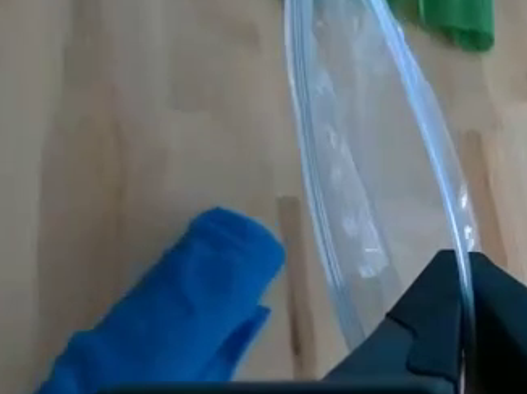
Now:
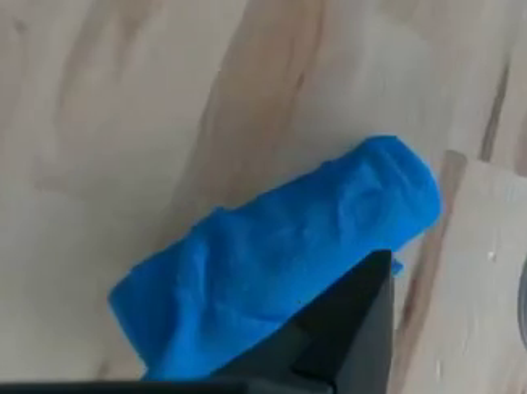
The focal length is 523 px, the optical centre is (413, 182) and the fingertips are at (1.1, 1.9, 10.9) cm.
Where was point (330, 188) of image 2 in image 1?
[171, 273]
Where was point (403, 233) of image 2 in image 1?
[256, 282]
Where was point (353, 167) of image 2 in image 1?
[186, 247]
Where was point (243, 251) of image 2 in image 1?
[109, 360]
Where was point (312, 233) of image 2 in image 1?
[167, 318]
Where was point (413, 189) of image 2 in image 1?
[246, 245]
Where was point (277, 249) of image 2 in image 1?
[139, 346]
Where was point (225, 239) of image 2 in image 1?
[89, 357]
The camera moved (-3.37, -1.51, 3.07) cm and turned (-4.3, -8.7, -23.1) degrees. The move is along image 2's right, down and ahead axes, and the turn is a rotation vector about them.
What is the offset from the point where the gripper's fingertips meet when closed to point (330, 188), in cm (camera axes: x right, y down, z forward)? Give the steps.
Match in image 1: (171, 273)
Lens distortion: small
Corrected for the turn = (171, 273) rotated by (4.3, 8.7, 23.1) degrees = (253, 149)
Parallax in x = 253 - 330 = -77 px
Pixels from centre = 253 - 413 = -160 px
Depth = (focal length * move right - pixels from centre * move ahead) / parallax = (523 * (-3.37) - (-160) * 3.07) / (-77) = (-1762.51 - (-491.2)) / (-77) = -1271.31 / (-77) = 16.5 cm
Right of the camera = (x - centre x) * depth / focal length = (330 - 413) * 16.5 / 523 = -2.6 cm
Down from the camera = (y - centre y) * depth / focal length = (188 - 182) * 16.5 / 523 = 0.2 cm
From the fingertips = (right, down, depth) - fingertips = (-2.6, 0.2, 16.5) - (1.1, 1.9, 10.9) = (-3.7, -1.7, 5.6) cm
Between the fingers? no
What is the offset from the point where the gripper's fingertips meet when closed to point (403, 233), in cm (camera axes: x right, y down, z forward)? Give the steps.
Match in image 1: (256, 282)
Lens distortion: small
Corrected for the turn = (256, 282) rotated by (4.3, 8.7, 23.1) degrees = (321, 189)
Parallax in x = 321 - 403 = -82 px
Pixels from centre = 321 - 413 = -92 px
Depth = (focal length * move right - pixels from centre * move ahead) / parallax = (523 * (-3.37) - (-92) * 3.07) / (-82) = (-1762.51 - (-282.44)) / (-82) = -1480.07 / (-82) = 18.0 cm
Right of the camera = (x - centre x) * depth / focal length = (403 - 413) * 18.0 / 523 = -0.3 cm
Down from the camera = (y - centre y) * depth / focal length = (233 - 182) * 18.0 / 523 = 1.8 cm
From the fingertips = (right, down, depth) - fingertips = (-0.3, 1.8, 18.0) - (1.1, 1.9, 10.9) = (-1.4, -0.1, 7.1) cm
Between the fingers? no
